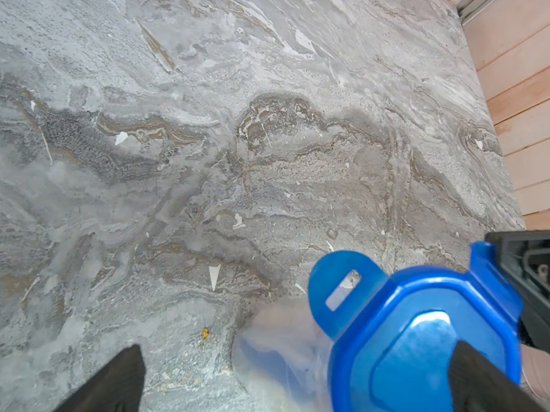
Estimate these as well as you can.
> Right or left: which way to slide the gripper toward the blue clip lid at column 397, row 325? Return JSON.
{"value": "right"}
